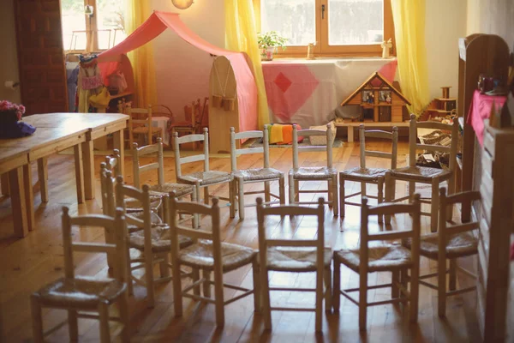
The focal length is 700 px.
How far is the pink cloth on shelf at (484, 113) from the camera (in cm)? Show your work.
Edge pixels: (505, 96), (479, 144)
Physical span ≈ 31.1 cm
Span in the image = √((505 − 479)² + (144 − 96)²) = 55 px
Depth = focal length × physical span ÷ span in the image = 700 × 31.1 ÷ 55 = 395.8 cm
